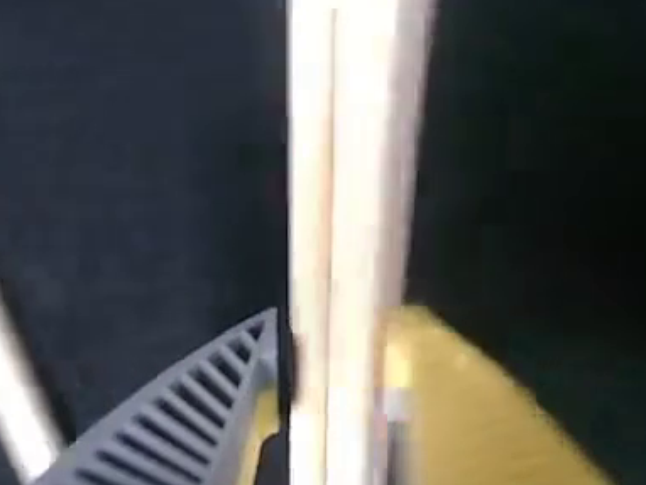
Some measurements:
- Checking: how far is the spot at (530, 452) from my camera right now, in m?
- roughly 0.097 metres
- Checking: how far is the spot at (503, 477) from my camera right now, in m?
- roughly 0.093 metres
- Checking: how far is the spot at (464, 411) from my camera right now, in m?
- roughly 0.105 metres
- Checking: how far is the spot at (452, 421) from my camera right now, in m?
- roughly 0.103 metres
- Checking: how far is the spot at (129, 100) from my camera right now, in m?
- roughly 0.118 metres
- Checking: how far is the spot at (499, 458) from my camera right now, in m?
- roughly 0.096 metres
